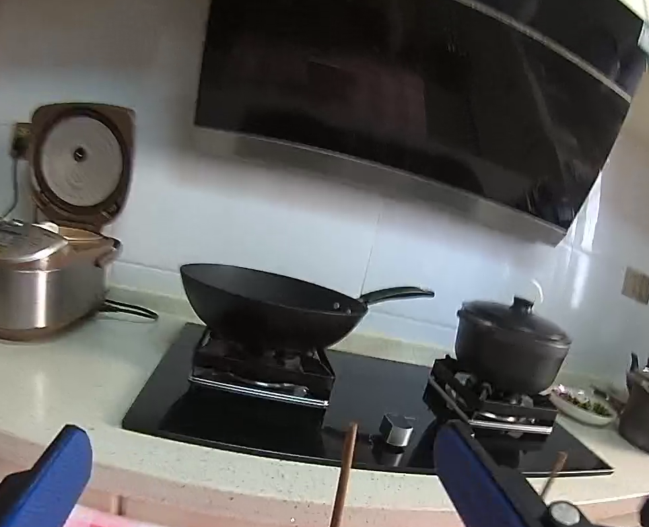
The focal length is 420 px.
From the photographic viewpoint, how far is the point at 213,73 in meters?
0.713

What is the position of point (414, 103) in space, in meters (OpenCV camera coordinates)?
(0.182, -0.314, 0.762)

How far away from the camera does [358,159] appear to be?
83.4 cm

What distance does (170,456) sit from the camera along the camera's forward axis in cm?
38.4

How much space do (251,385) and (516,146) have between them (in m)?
0.719

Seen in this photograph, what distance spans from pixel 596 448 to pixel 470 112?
0.714 m

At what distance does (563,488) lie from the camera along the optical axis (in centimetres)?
47.6

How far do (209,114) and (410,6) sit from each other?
0.441 meters

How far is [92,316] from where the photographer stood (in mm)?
739

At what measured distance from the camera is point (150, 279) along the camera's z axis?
2.987ft

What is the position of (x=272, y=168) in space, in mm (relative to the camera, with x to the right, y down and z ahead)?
(-112, -216, 924)

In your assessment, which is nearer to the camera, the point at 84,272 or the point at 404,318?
the point at 84,272

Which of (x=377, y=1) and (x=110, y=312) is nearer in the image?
(x=377, y=1)

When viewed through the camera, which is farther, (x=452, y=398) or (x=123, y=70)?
(x=123, y=70)

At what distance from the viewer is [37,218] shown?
2.652 feet

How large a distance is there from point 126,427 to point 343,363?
1.655 feet

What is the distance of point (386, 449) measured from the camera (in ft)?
1.681
